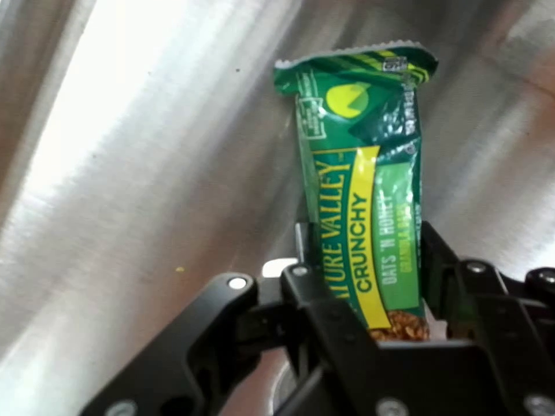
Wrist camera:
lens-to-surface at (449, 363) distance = 0.091 m.
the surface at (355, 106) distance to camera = 0.138 m.
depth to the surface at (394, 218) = 0.145 m.
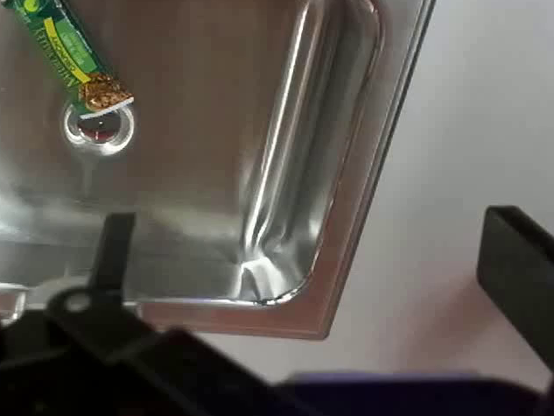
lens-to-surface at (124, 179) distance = 0.628 m.
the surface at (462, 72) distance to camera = 0.544 m.
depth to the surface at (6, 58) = 0.546 m.
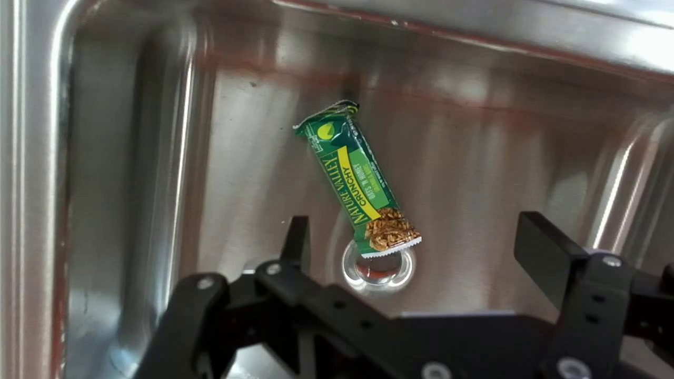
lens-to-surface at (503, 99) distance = 0.313 m.
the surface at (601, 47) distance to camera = 0.203 m.
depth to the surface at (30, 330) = 0.235 m.
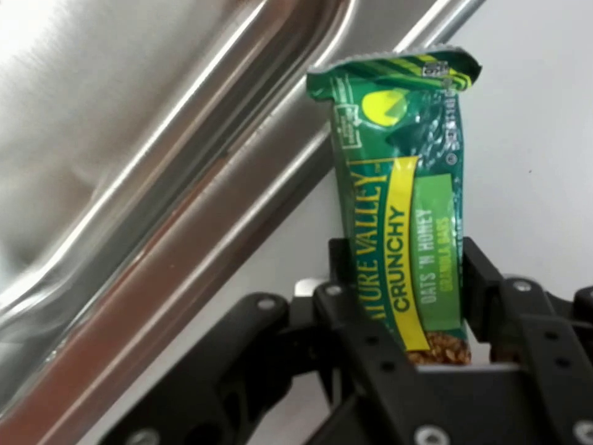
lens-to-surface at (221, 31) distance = 0.260 m.
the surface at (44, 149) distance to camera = 0.285 m.
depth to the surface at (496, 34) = 0.175 m.
